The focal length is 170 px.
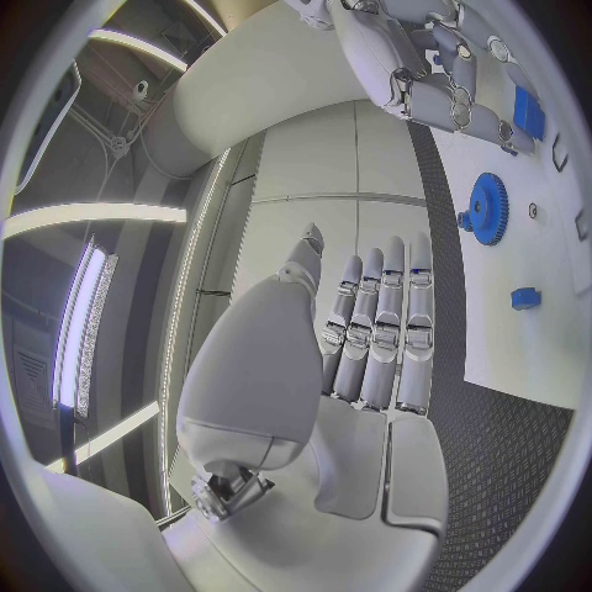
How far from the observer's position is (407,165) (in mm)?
830

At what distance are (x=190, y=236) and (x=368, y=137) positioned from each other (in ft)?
5.714

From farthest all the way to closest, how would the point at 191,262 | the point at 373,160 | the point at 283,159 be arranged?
the point at 191,262, the point at 283,159, the point at 373,160

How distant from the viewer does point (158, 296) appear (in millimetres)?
1394

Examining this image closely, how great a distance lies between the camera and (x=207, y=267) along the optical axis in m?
1.846

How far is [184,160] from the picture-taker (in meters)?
1.340

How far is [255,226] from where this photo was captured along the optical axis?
123.5 cm

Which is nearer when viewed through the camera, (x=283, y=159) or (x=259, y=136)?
(x=283, y=159)

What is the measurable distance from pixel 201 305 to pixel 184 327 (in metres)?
0.298

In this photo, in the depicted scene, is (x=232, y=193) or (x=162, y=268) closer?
(x=162, y=268)

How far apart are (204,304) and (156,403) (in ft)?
3.381

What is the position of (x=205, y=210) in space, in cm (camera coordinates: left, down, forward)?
(107.6, -82.8, 166.4)

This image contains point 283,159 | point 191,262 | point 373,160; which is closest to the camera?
point 373,160

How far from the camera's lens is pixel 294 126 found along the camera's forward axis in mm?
1225

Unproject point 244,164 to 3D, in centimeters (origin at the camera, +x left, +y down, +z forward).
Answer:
(70.5, -142.6, 187.6)

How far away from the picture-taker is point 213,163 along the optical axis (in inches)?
60.76

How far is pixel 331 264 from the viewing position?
38.27 inches

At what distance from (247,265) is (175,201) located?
1357 millimetres

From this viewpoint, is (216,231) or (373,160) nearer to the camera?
(373,160)

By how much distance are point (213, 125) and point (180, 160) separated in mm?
595

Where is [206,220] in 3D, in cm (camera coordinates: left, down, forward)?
(108.7, -75.5, 173.2)

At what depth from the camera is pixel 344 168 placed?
3.278ft

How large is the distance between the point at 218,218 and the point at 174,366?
149.2 cm
